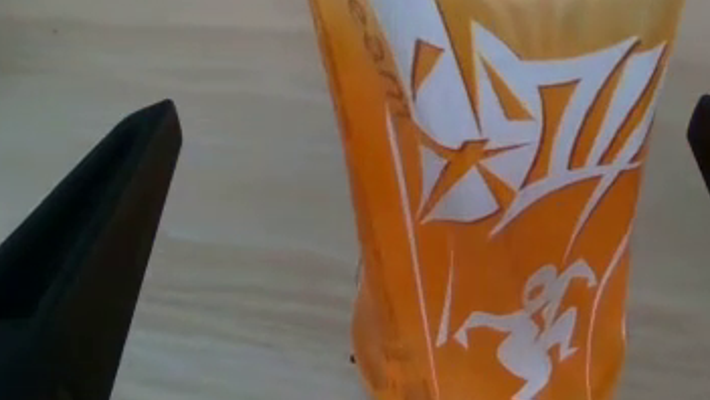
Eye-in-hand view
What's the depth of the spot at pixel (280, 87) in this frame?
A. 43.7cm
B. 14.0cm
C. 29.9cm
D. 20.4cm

C

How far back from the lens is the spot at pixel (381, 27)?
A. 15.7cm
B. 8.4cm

B

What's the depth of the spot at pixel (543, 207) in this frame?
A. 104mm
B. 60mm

A

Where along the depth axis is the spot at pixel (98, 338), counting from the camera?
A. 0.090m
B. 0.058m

A

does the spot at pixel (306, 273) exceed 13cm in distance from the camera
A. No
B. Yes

B

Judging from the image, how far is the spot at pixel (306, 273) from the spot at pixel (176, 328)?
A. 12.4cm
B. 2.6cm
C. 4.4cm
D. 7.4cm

C

